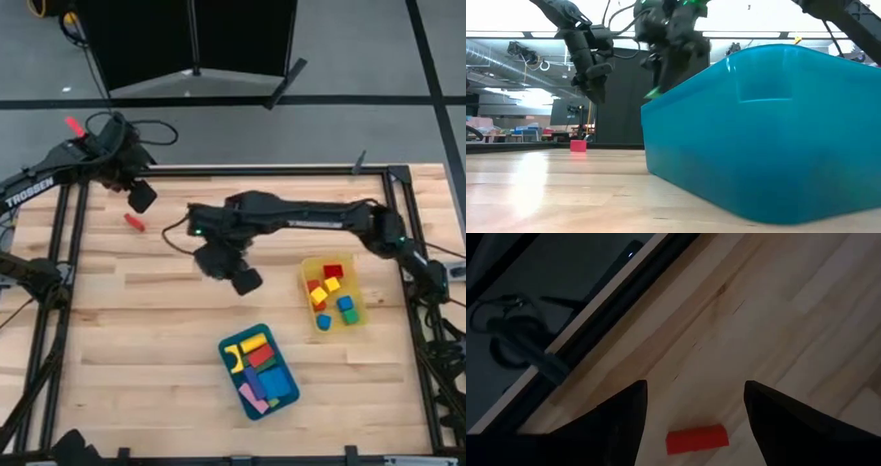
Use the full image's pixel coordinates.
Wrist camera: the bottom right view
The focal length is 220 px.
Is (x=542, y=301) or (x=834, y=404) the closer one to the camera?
(x=834, y=404)

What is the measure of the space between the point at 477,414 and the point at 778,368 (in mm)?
1464

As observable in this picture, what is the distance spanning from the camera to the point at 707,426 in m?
0.236

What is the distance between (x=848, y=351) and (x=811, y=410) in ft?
0.713

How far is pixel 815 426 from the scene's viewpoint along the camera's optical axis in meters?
0.062

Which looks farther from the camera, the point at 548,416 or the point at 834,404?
the point at 548,416

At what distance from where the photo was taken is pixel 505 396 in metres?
0.246

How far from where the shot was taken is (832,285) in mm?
244

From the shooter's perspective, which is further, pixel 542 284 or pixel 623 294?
pixel 542 284

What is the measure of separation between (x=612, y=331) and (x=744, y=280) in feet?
0.539

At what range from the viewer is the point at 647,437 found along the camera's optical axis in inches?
9.57

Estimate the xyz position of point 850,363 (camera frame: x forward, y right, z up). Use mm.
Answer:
(232, 192, -15)

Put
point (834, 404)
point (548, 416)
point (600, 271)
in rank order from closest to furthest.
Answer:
point (834, 404) → point (548, 416) → point (600, 271)

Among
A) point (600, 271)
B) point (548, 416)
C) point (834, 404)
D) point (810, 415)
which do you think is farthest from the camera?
point (600, 271)

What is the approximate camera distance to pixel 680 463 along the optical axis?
23.7 centimetres

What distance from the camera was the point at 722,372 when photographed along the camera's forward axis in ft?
0.801

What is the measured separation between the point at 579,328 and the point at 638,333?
65 millimetres

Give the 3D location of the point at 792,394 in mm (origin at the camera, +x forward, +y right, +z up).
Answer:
(234, 129, -48)

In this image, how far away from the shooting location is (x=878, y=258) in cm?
24.3

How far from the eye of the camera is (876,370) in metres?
0.229

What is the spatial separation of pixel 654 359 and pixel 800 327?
0.167 m

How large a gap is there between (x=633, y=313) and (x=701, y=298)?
8.2 cm

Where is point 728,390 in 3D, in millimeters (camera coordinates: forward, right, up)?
(241, 60, -45)
